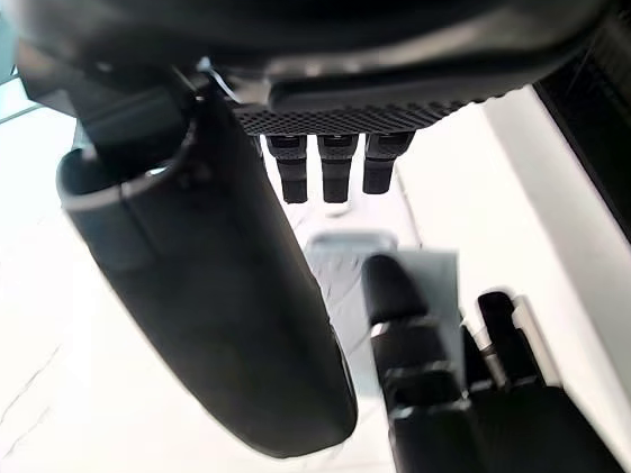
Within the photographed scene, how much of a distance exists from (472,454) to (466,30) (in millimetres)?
120

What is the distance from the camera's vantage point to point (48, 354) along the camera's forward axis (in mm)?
737

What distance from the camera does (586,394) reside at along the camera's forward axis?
199mm

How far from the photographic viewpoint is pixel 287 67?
0.049 m

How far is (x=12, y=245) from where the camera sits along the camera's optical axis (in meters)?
0.905

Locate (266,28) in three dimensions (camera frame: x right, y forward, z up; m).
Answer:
(-0.006, 0.043, 0.027)

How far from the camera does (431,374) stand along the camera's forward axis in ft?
0.325

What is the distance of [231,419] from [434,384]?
5.8 cm

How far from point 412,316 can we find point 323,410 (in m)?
0.049

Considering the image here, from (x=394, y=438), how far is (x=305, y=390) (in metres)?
0.041

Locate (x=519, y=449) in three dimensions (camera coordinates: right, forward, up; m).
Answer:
(0.065, 0.109, -0.068)

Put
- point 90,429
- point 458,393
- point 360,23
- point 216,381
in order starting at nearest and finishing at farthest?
point 360,23, point 216,381, point 458,393, point 90,429

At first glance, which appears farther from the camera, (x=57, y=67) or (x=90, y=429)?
(x=90, y=429)

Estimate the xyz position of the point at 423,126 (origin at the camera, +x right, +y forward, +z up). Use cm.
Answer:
(2.6, 8.1, 2.6)

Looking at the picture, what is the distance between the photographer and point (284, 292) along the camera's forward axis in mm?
60

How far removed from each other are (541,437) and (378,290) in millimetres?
69

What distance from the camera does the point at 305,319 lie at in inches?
2.56

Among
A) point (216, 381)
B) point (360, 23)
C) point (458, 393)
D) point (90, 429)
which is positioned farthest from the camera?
point (90, 429)

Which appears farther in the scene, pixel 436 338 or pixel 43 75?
pixel 436 338

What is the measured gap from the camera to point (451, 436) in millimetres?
103

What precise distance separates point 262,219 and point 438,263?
9.5 centimetres

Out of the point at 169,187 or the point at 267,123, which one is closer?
the point at 169,187

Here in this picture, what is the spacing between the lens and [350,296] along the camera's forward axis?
14.7cm
